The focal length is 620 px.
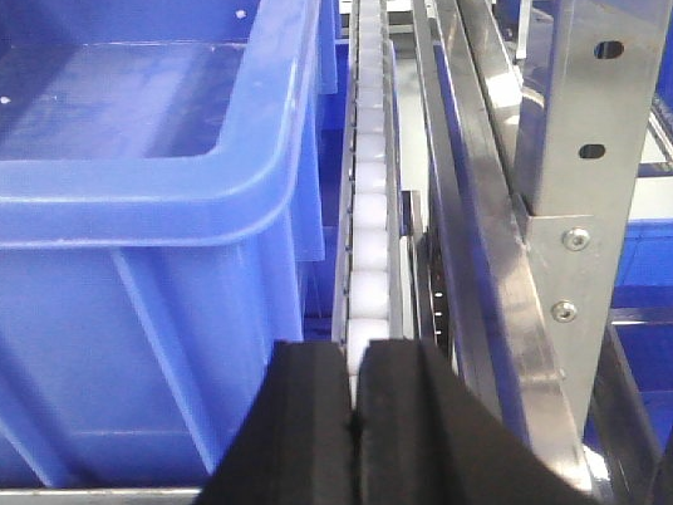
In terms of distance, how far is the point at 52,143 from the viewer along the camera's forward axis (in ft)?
1.56

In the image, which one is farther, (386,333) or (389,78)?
(389,78)

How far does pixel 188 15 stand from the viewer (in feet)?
1.90

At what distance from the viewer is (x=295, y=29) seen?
21.3 cm

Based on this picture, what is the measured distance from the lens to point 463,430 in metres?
0.08

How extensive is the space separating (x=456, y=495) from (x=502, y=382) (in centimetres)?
24.8

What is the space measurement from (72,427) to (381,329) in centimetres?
14.8

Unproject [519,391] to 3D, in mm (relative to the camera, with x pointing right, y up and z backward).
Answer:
(82, -62, -284)

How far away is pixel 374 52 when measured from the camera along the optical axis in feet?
1.68

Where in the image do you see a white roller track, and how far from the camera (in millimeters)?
(368, 185), 376 millimeters

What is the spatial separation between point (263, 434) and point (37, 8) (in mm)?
613

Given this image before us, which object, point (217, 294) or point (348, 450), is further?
point (217, 294)

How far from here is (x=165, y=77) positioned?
1.785 ft

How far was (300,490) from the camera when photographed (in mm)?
76

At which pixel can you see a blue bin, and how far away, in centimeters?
[141,197], 15.2 centimeters

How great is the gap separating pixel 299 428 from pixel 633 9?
0.798ft

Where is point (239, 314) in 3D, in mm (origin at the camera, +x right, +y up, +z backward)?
(-30, -19, -198)

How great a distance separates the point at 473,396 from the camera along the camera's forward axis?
0.09 metres

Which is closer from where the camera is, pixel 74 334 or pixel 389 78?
pixel 74 334
